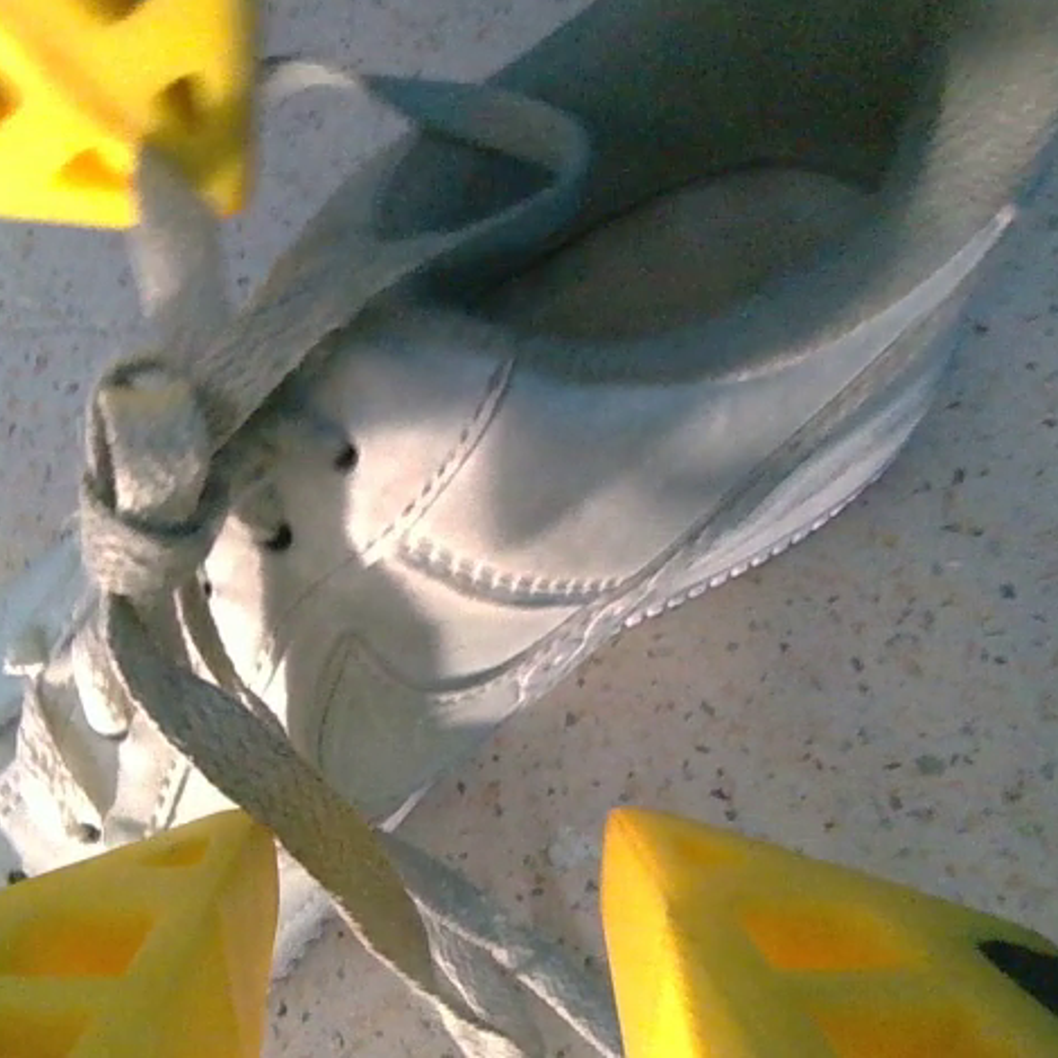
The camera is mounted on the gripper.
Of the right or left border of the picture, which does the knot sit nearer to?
left
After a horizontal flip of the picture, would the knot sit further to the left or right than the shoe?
right
